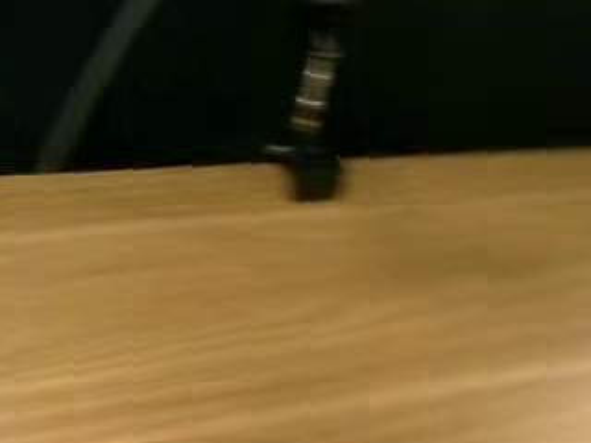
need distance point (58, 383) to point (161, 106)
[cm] 34.8 cm
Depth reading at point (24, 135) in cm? 71.8 cm
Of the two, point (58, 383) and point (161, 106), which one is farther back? point (161, 106)
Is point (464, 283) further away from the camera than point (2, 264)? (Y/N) Y
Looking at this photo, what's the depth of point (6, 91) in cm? 67.9 cm
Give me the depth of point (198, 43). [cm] 68.7 cm
